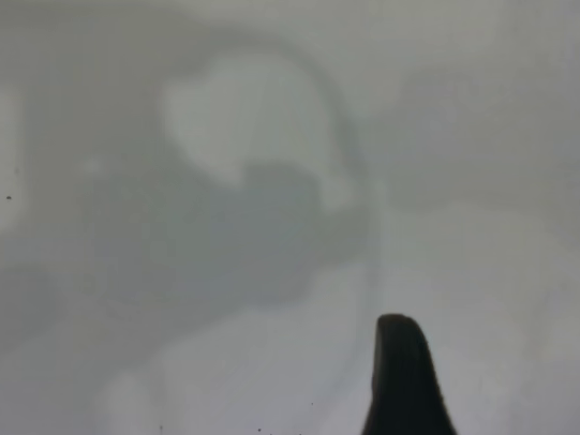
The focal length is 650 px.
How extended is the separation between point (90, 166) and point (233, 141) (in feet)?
0.17

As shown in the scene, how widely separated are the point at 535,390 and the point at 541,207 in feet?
0.29

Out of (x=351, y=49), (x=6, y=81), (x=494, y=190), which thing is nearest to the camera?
(x=6, y=81)

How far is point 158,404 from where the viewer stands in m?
0.26

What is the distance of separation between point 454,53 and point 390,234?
0.257 feet

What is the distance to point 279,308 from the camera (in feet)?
0.88

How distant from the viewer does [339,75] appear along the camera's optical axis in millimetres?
257

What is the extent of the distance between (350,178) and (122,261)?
0.312ft

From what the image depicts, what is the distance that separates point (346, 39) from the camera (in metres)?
0.26

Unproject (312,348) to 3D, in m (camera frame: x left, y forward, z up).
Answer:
(-0.009, 0.275, -0.055)

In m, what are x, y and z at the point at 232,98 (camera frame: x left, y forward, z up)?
(0.022, 0.247, 0.045)

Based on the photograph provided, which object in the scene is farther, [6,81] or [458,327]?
[458,327]

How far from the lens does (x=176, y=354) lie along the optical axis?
25.9 centimetres

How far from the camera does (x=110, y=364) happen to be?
0.25 m

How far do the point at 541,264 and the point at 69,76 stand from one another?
215 millimetres

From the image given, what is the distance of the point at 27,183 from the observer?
23.3cm

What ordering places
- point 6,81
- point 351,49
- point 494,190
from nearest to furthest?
point 6,81 → point 351,49 → point 494,190

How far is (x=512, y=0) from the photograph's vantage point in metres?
0.27

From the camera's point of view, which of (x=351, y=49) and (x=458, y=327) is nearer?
(x=351, y=49)

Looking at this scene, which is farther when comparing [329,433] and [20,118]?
[329,433]

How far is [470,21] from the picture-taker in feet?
0.88

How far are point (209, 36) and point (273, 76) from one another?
1.10 inches

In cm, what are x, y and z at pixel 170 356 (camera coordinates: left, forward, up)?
(4.7, 25.8, -5.5)
